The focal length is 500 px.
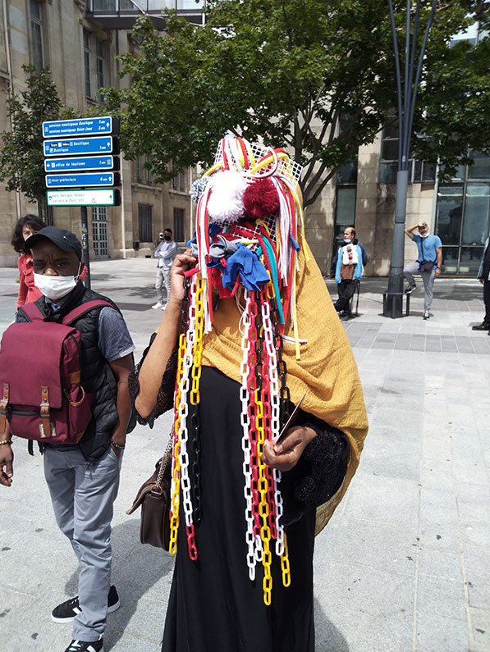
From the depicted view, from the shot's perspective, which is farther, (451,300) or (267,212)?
(451,300)

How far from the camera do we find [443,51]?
11.9 metres

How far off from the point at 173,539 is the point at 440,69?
1323 centimetres

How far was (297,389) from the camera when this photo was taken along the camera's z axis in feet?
4.60

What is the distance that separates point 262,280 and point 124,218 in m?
30.0

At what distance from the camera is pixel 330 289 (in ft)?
49.9

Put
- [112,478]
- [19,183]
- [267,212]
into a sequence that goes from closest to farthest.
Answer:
[267,212]
[112,478]
[19,183]

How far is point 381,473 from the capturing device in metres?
3.90

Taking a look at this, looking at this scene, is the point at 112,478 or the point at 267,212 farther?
the point at 112,478

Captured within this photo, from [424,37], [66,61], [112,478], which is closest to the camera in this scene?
[112,478]

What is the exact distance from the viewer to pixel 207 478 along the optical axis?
1.52m

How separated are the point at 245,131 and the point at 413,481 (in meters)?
12.0

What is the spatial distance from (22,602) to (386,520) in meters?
2.17

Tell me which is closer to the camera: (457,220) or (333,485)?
(333,485)

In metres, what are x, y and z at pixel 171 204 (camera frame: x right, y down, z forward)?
(-5.47, -9.00, 36.97)

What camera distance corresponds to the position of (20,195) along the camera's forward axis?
22004mm

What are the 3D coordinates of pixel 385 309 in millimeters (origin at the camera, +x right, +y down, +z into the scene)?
(3115, -364, 11067)

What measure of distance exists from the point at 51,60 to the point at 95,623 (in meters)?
27.4

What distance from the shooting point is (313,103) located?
1374cm

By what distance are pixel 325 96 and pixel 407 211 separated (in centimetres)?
663

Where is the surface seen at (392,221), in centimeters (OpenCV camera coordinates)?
(568, -404, 1918)

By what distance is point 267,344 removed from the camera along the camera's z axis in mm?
1424

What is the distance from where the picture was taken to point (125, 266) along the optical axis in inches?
972
